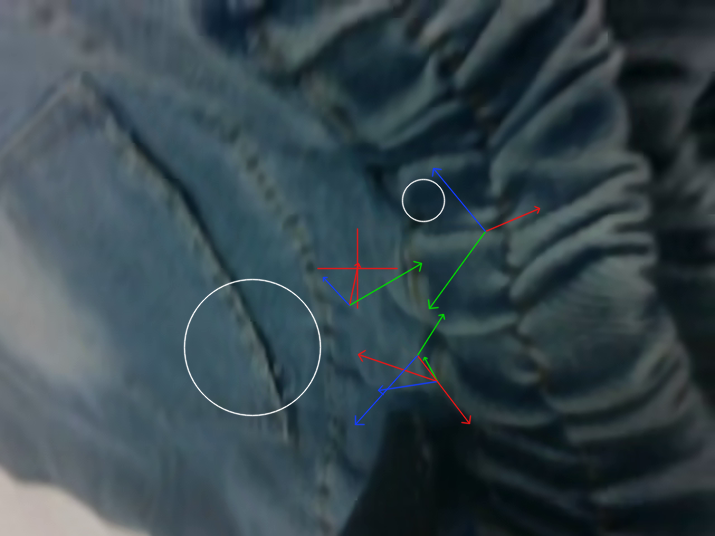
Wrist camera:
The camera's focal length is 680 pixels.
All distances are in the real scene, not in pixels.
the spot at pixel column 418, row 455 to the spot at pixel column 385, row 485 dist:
0.01 m
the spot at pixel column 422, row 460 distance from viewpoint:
0.10 m
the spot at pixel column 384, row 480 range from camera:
0.10 m
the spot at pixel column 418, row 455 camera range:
0.11 m
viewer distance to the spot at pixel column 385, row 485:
0.10 m
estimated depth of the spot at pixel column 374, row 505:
0.09 m
